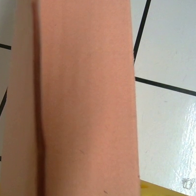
The horizontal and vertical correction to target the box located at (81, 119) is 0.1 inches right and 1.8 inches up.
From the look of it, the box located at (81, 119) is 2.3 inches from the camera.
